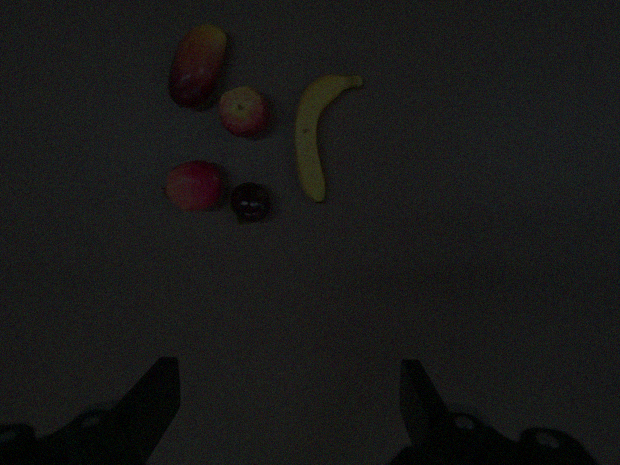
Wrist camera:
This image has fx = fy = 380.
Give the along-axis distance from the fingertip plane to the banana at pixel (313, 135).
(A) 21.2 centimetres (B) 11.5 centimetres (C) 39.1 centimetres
(C) 39.1 centimetres
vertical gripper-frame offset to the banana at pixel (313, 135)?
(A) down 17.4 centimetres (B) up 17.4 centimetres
(B) up 17.4 centimetres
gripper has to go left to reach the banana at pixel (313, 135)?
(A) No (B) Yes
(A) No
